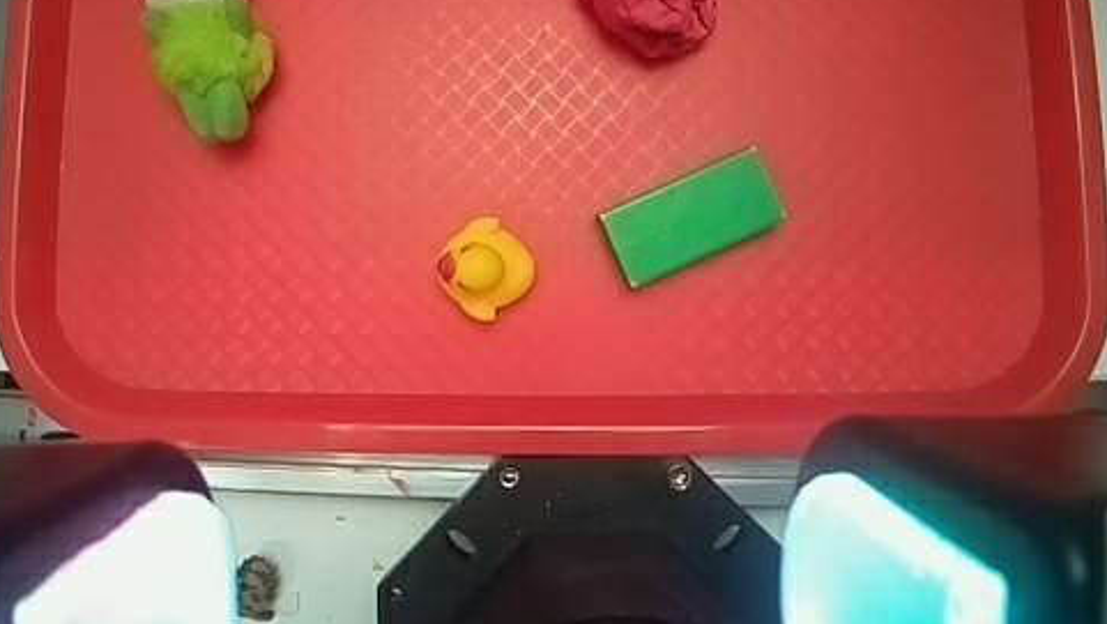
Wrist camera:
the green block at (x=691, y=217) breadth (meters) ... 0.031
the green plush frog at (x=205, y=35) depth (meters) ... 0.276
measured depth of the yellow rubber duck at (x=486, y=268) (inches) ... 11.0
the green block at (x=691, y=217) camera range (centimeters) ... 28.1
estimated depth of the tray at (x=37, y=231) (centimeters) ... 29.5
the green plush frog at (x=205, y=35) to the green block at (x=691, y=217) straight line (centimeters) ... 19.1
